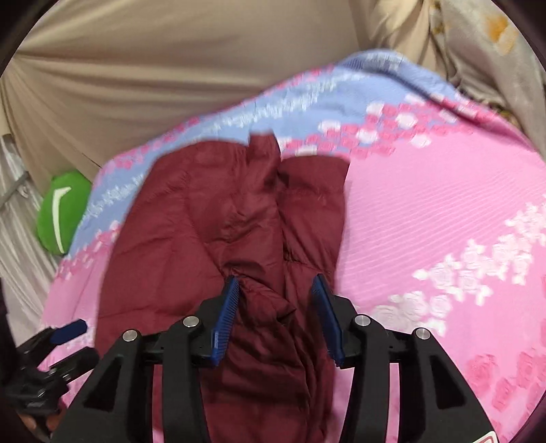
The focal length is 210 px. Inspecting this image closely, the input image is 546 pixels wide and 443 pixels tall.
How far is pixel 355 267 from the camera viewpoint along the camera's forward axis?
0.18 metres

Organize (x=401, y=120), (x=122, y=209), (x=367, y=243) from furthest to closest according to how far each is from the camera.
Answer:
(x=122, y=209) → (x=401, y=120) → (x=367, y=243)

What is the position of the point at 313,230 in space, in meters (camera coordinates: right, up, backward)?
(0.029, -0.001, -0.149)

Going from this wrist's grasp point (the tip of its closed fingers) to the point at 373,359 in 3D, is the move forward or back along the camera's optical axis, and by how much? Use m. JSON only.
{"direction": "back", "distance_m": 0.077}

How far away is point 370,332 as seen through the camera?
6.5 cm

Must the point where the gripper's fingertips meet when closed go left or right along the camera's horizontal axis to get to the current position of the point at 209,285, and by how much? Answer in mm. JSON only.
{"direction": "left", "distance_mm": 44}

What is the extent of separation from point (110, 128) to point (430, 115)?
86.7cm

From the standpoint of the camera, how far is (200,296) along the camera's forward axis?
131 mm

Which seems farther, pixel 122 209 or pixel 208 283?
pixel 122 209

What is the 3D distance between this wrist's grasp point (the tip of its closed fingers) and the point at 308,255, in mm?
33

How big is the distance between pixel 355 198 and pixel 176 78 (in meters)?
0.54

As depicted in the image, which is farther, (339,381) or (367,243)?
(367,243)

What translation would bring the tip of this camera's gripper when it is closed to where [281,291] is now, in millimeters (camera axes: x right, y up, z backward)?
(4, -4, -3)

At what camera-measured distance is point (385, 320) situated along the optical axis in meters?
0.14

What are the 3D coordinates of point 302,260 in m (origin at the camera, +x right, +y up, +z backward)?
(0.020, -0.021, -0.143)

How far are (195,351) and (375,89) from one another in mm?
485

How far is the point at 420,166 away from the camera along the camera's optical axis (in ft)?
0.75

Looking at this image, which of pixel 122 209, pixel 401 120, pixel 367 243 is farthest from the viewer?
pixel 122 209

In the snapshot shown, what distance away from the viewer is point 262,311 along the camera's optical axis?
119 mm

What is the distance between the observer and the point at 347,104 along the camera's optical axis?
0.35 m

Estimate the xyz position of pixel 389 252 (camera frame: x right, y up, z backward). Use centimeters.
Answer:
(11.0, -2.3, -17.9)

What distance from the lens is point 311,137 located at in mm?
342

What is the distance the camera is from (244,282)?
0.420ft

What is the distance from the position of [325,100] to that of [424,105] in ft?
0.70

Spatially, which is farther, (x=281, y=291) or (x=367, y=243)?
(x=367, y=243)

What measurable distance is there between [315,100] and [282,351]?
469mm

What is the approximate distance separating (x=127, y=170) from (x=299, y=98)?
0.58m
